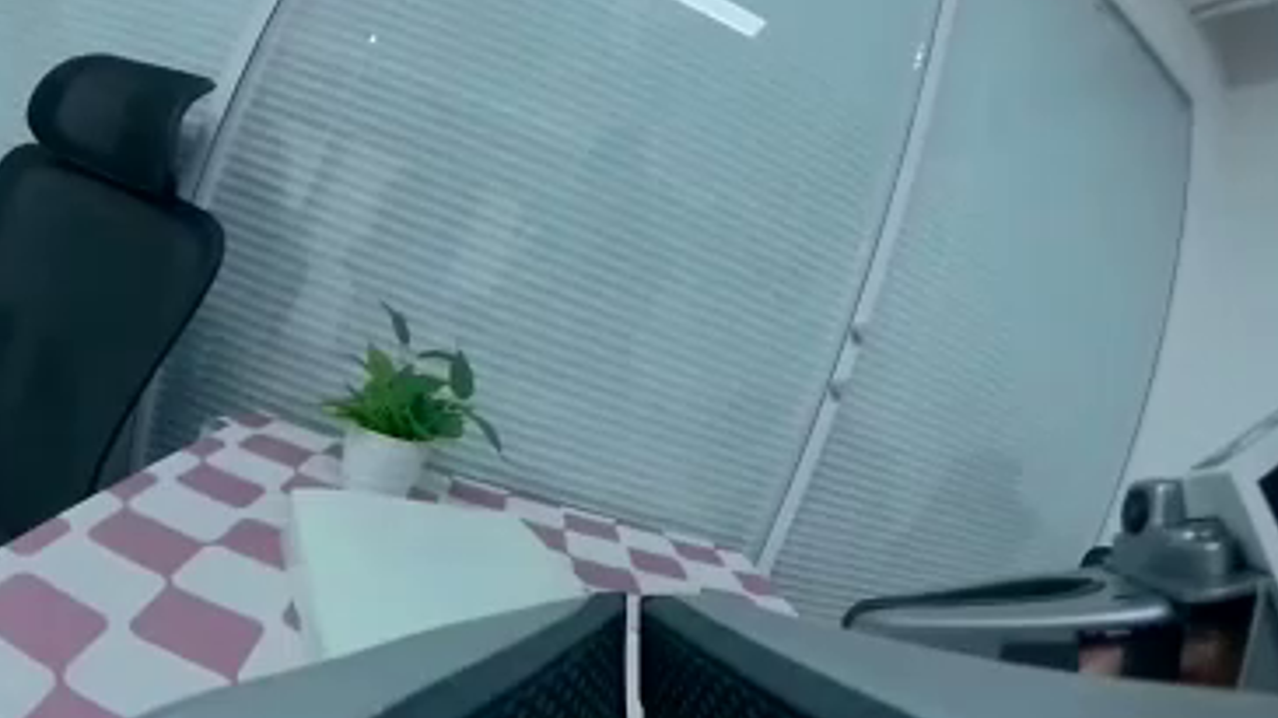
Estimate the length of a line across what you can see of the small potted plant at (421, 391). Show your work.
Real span ≈ 15.8 cm
Endpoints: (343, 422), (470, 373)
Span in the image = √((470 - 343)² + (422 - 373)²) = 136 px
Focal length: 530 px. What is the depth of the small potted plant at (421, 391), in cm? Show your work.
Distance from the camera = focal length · real span / span in the image = 530 · 15.8 / 136 = 61.6 cm
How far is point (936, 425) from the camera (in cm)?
96.9
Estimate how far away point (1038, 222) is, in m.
0.998
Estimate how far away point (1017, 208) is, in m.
0.978
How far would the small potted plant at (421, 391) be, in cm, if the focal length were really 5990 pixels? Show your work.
Distance from the camera = focal length · real span / span in the image = 5990 · 15.8 / 136 = 695.9 cm
